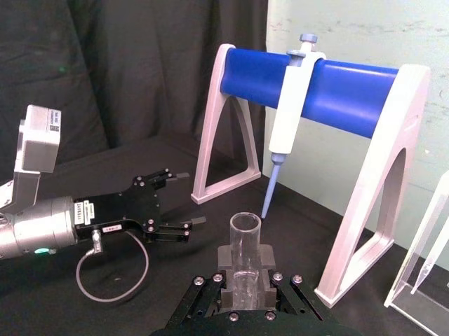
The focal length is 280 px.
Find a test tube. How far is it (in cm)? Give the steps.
Position in the image: (248, 255)
Edges: (232, 261), (260, 260)
Size in the image = √((260 − 232)² + (261 − 260)²) = 28 px
Physical size ≈ 1.5 cm
Depth = focal length × physical size ÷ size in the image = 280 × 1.5 ÷ 28 = 15.0 cm
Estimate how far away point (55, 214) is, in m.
0.296
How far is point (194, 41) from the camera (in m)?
0.725
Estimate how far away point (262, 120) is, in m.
0.885
